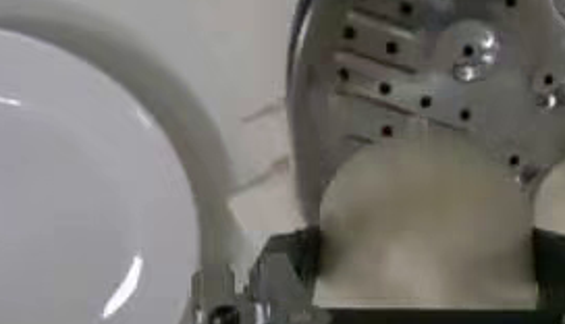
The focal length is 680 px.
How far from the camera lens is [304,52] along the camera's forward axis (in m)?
0.30

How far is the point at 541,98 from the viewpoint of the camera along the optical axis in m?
0.37

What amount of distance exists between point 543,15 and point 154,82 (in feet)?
0.96

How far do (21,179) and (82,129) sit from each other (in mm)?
61

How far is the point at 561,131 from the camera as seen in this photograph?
1.246 ft

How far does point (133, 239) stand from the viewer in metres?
0.56

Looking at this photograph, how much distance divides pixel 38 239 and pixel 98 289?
0.06m

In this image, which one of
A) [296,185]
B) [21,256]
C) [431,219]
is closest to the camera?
[431,219]

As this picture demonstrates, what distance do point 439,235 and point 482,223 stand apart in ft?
0.05

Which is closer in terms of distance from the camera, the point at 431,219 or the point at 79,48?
the point at 431,219

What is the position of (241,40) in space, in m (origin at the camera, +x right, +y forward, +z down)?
(-0.028, 0.510, -0.091)

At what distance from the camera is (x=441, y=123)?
15.06 inches

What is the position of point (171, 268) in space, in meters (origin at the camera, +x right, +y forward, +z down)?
(-0.082, 0.561, 0.081)

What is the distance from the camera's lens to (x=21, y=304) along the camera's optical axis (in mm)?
581

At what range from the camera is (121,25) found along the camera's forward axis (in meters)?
0.51

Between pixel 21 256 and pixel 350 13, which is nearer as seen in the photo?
pixel 350 13

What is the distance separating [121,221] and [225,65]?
0.14m

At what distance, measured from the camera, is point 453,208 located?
207 millimetres

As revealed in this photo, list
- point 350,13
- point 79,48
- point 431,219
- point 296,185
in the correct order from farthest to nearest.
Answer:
1. point 79,48
2. point 350,13
3. point 296,185
4. point 431,219

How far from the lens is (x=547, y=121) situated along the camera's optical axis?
378 millimetres

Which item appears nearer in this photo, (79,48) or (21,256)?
(79,48)

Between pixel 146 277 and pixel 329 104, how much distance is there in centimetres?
25.8

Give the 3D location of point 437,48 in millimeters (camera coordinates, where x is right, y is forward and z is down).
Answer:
(86, 364, -62)
